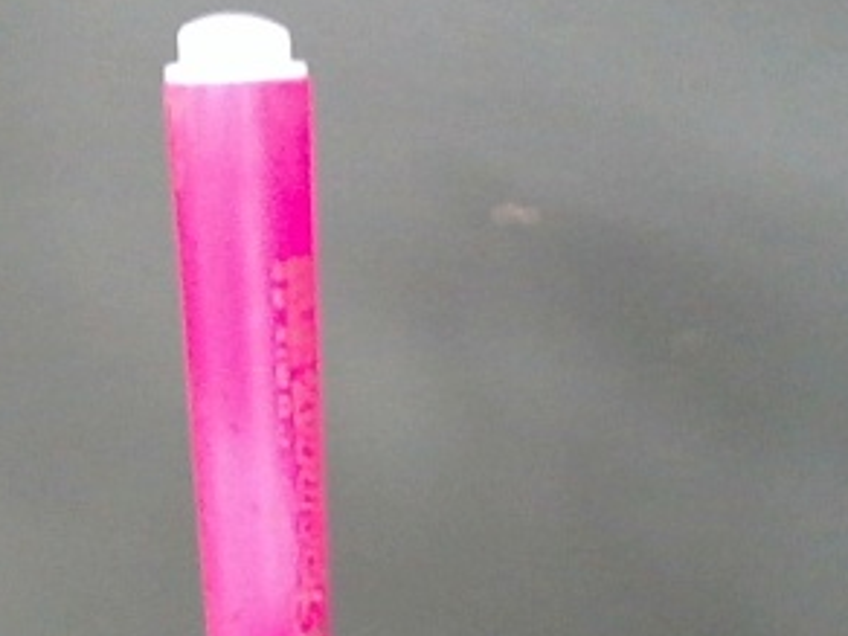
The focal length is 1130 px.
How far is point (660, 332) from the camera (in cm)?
28.4
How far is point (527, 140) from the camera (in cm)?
26.9
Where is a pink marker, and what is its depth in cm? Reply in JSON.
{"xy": [239, 97], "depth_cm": 10.9}
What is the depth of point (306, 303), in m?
0.120
